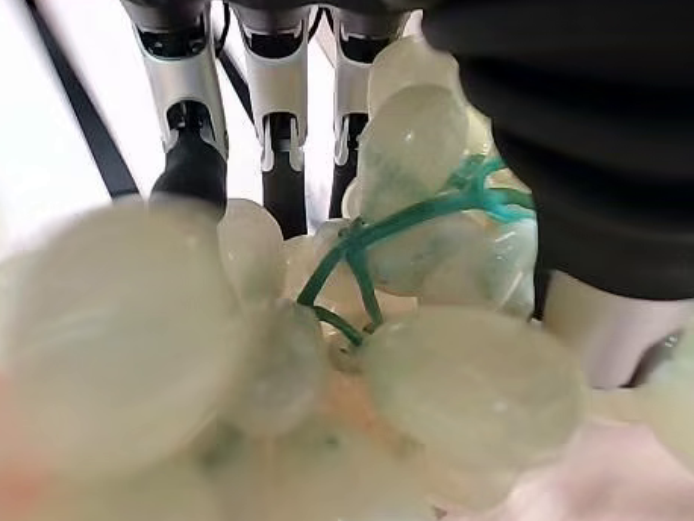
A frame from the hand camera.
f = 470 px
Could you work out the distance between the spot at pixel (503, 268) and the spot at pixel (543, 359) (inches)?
0.8 in.
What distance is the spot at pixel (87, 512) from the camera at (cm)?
7.0 cm.
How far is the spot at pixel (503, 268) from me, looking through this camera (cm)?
10.0 cm.
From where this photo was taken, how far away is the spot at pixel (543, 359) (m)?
0.087 m.
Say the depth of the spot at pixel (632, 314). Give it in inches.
3.0 in.
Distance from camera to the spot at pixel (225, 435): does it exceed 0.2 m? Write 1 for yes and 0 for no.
0
